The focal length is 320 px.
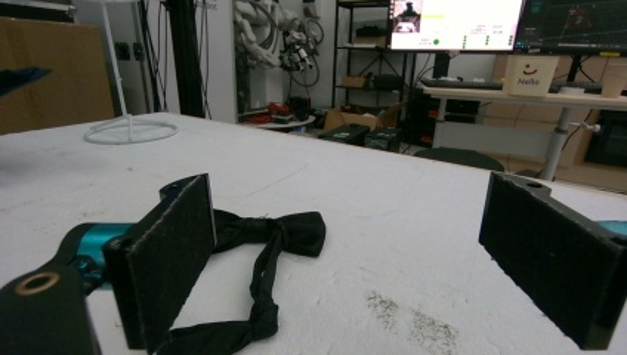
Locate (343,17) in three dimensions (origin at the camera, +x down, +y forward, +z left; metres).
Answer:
(-1.557, 3.092, -0.296)

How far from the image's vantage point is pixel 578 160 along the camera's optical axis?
2.025m

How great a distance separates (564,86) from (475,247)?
1.499m

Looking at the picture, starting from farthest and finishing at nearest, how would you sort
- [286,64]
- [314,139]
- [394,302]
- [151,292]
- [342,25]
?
[342,25]
[286,64]
[314,139]
[394,302]
[151,292]

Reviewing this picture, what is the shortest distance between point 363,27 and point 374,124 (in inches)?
41.59

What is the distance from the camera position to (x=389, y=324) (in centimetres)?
17.2

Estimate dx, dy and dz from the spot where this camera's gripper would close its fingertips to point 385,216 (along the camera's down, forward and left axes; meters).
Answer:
(0.026, 0.173, -0.055)

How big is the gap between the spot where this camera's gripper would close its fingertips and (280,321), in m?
0.095

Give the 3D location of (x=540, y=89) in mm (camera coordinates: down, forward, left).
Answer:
(-331, 1191, -850)

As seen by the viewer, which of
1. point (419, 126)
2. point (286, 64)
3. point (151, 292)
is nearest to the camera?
point (151, 292)

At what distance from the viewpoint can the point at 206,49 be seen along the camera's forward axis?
2.192 m

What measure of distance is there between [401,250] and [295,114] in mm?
2963

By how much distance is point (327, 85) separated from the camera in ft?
11.000

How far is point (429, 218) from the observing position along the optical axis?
285 mm

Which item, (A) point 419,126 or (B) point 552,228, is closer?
(B) point 552,228

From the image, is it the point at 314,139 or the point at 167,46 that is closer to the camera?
the point at 314,139

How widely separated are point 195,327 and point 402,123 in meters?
2.802

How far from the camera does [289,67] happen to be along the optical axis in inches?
113.96

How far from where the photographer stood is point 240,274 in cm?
20.7

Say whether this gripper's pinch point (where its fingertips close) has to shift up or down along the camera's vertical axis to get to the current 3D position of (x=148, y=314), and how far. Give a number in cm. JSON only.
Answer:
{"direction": "down", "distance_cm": 1.9}

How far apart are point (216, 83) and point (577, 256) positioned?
8.461ft

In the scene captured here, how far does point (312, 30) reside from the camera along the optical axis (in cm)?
321.3

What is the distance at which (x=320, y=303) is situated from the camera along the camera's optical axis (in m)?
0.185

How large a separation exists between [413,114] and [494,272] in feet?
8.763

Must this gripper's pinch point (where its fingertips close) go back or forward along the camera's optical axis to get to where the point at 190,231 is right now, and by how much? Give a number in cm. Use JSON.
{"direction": "back", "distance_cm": 3.0}

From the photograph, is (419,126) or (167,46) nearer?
(167,46)

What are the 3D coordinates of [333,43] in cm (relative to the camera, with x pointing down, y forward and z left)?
(-127.5, 304.1, -19.3)
